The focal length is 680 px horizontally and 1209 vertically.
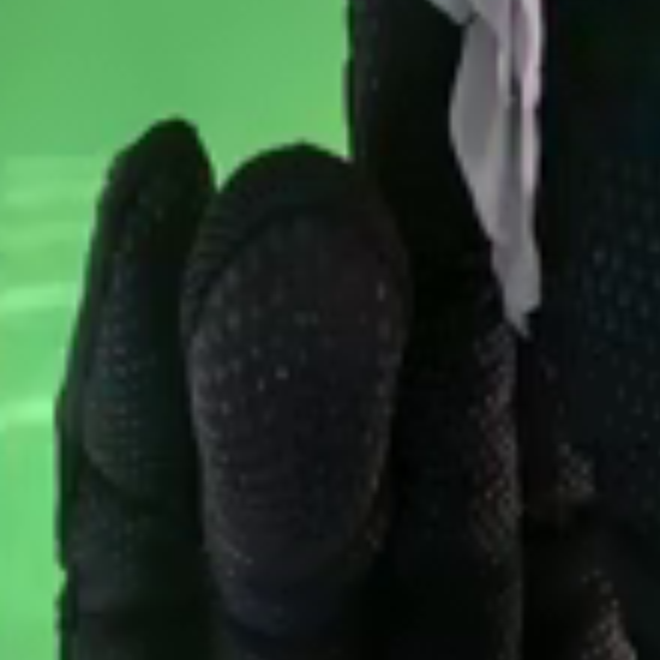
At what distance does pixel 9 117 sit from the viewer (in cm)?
112.4

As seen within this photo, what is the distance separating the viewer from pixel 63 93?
1118mm

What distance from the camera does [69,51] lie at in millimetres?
1117

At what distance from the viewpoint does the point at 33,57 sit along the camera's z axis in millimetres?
1120

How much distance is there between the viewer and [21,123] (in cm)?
112.5

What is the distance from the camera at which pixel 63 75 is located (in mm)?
1118

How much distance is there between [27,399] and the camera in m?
1.155

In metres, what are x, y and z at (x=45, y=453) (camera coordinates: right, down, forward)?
(-0.473, 0.118, 1.176)

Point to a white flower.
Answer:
(495,57)

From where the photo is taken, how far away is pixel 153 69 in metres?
1.114
